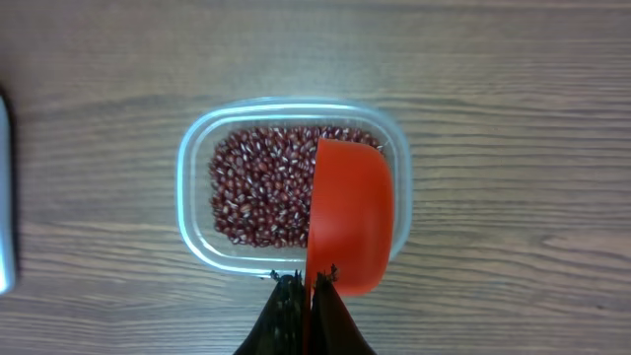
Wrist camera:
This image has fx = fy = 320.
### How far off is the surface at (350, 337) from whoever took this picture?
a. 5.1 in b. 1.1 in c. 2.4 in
c. 2.4 in

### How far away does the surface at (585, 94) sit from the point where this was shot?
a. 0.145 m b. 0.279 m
b. 0.279 m

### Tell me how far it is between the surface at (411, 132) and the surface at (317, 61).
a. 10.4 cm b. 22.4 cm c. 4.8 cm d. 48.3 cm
a. 10.4 cm

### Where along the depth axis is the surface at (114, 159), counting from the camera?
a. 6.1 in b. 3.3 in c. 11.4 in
c. 11.4 in

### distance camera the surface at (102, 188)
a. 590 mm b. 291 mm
b. 291 mm

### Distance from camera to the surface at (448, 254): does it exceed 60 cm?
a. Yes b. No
b. No

